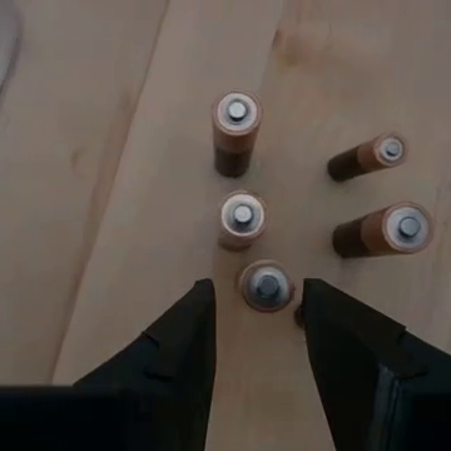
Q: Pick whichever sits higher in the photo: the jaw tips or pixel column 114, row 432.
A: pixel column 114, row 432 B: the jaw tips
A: B
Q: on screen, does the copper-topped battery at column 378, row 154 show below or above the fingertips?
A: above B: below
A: A
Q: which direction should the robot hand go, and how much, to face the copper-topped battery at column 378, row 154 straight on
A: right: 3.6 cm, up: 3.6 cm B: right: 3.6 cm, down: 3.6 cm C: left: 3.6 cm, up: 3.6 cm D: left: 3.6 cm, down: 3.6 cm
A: A
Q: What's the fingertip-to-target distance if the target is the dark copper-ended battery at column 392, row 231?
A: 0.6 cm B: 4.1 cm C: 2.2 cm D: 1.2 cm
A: B
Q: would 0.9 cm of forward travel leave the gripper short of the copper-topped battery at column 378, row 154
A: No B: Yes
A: B
